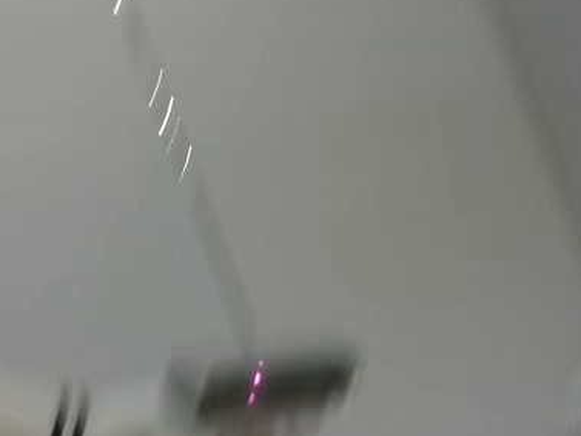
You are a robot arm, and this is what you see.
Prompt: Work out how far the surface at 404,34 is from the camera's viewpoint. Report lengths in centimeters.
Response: 96.5cm

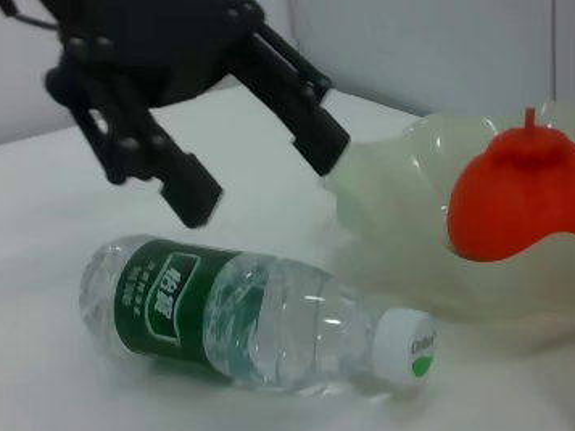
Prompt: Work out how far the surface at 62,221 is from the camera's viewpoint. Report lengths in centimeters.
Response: 69.7cm

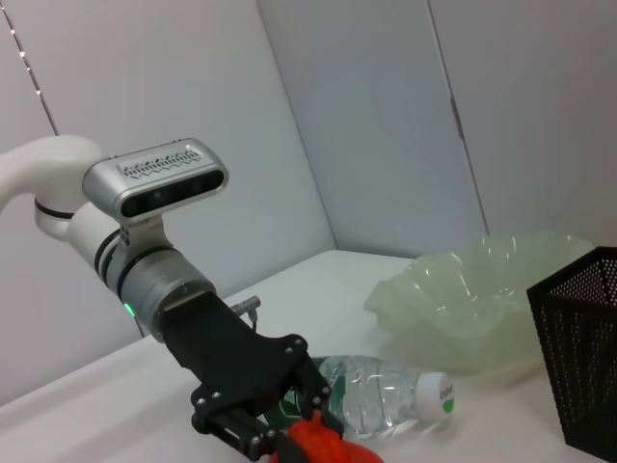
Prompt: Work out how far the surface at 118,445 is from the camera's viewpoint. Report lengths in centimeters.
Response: 58.1cm

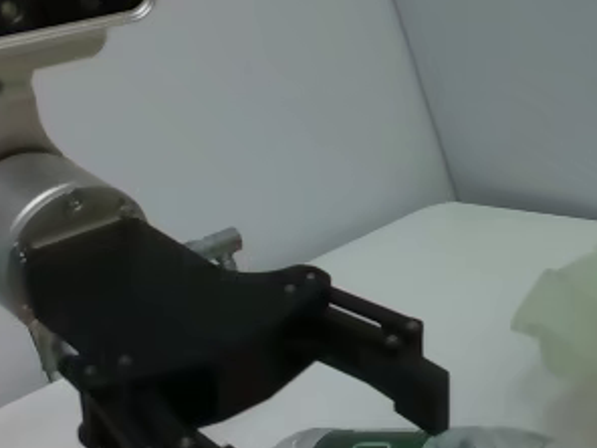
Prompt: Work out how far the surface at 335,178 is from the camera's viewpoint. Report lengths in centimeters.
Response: 101.7cm

